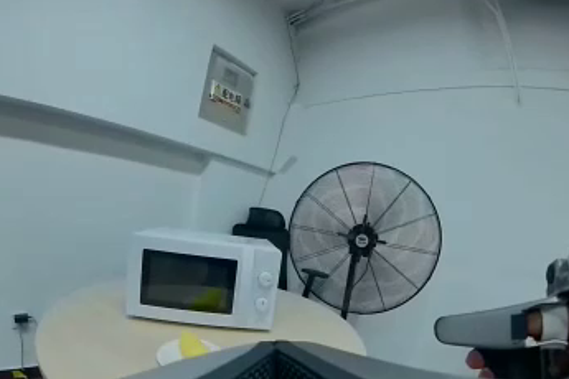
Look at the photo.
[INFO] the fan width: 796 millimeters.
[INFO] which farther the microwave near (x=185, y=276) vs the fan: The fan.
